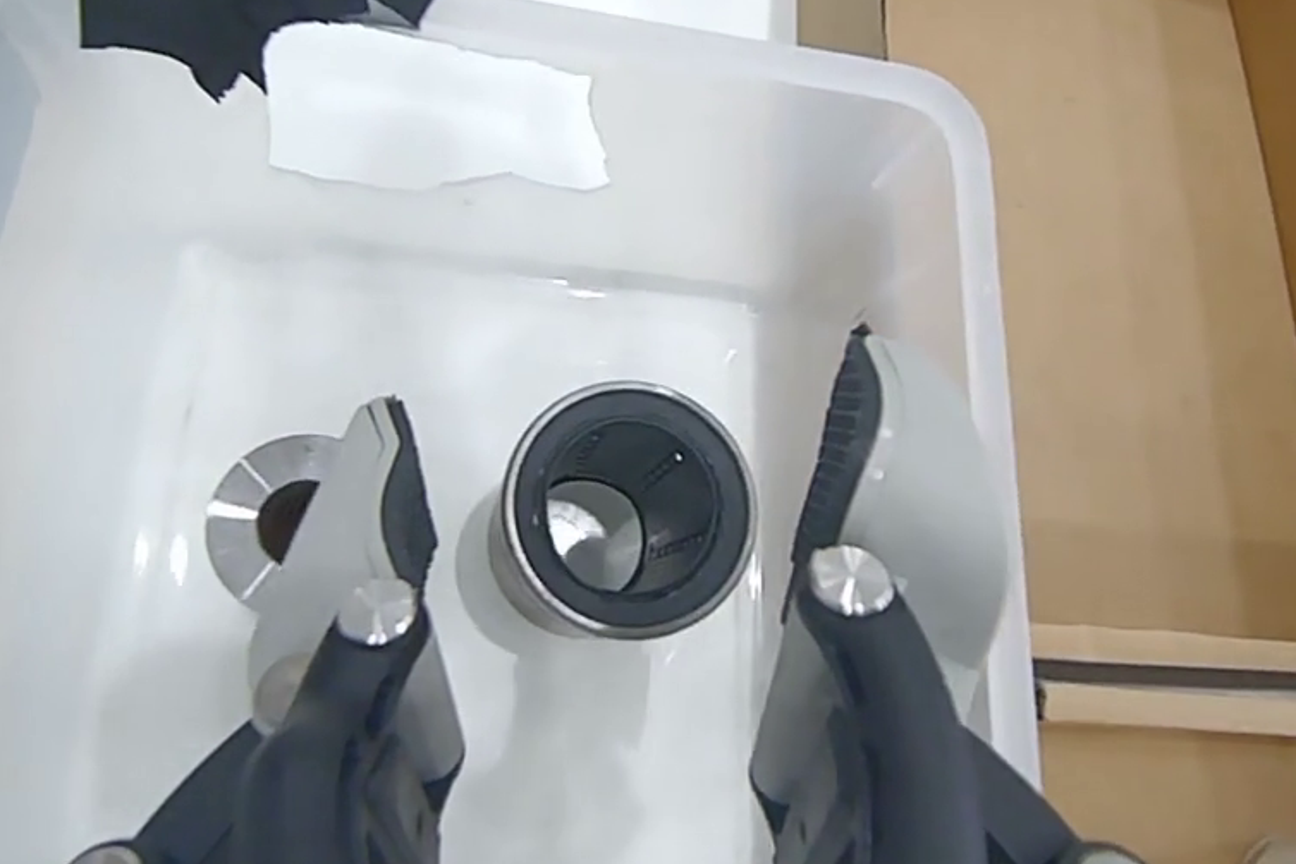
width of the black-rimmed bearing at (628, 493) = 50 millimetres
the black-rimmed bearing at (628, 493) distance from lens = 188 millimetres
